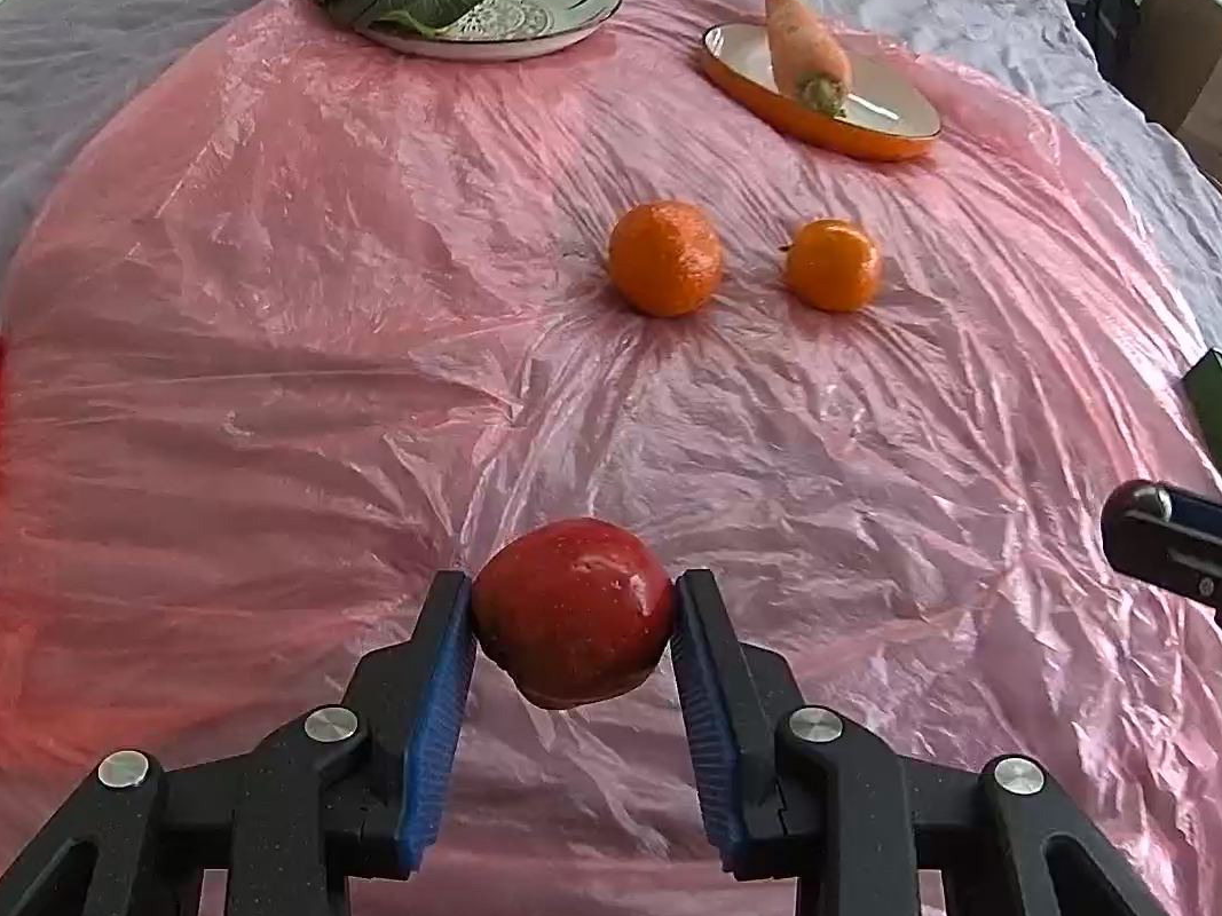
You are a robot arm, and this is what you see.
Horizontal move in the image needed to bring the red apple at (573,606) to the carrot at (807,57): right.
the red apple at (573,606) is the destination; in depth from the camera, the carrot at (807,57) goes closer
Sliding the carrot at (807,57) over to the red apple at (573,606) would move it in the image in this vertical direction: down.
